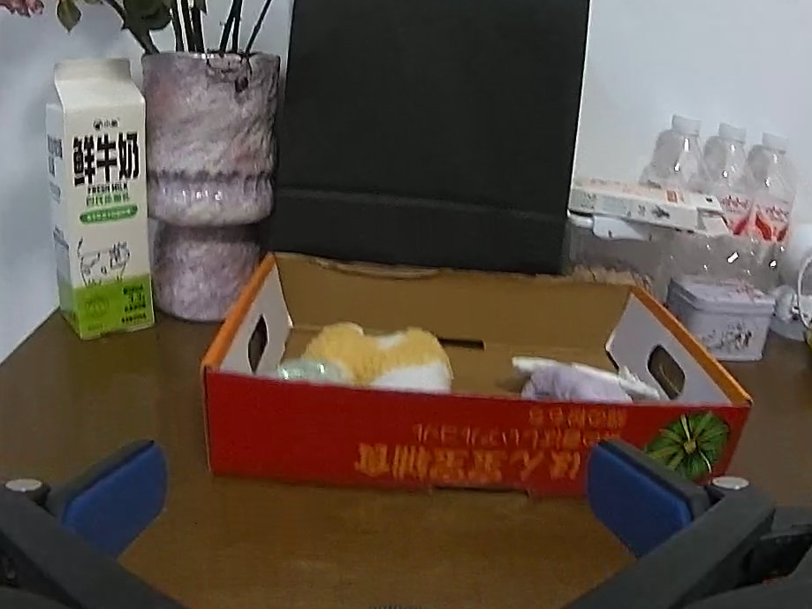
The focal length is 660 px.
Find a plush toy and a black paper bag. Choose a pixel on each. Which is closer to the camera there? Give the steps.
Plush toy: at (407, 361), depth: about 42.1 cm
Black paper bag: at (427, 122), depth: about 54.3 cm
Depths: 42.1 < 54.3
Closer to the camera: plush toy
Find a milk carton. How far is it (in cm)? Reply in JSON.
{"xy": [98, 114], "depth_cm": 48.3}
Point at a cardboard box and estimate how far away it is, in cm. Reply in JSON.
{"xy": [304, 433], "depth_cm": 35.8}
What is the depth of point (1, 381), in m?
0.44
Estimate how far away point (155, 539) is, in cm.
31.3
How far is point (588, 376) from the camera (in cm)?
41.4
